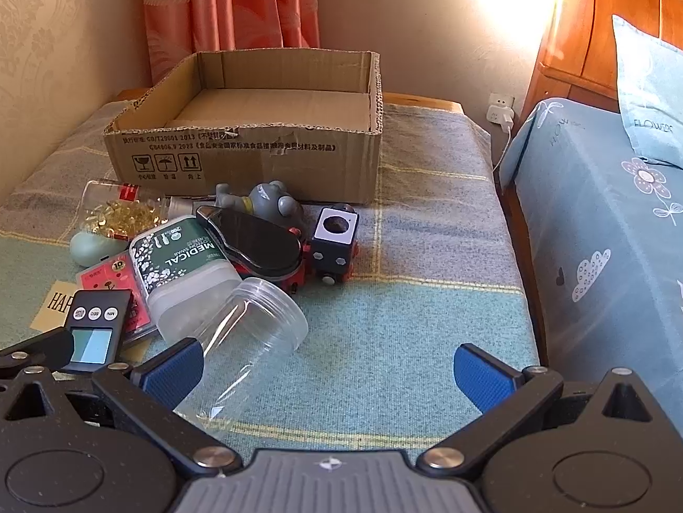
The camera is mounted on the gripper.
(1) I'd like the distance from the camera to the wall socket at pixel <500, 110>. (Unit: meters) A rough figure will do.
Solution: Estimated at 1.13 meters.
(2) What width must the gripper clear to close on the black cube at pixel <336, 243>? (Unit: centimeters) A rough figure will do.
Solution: I'd estimate 3 centimeters.
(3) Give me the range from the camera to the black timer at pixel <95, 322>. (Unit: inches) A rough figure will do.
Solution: Around 9 inches.
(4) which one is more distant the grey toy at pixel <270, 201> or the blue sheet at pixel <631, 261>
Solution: Farther: the blue sheet
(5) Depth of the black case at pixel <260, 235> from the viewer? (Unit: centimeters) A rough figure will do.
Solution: The black case at pixel <260, 235> sits about 26 centimeters away.
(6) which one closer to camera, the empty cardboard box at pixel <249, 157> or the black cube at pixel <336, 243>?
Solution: Pretty sure it's the black cube.
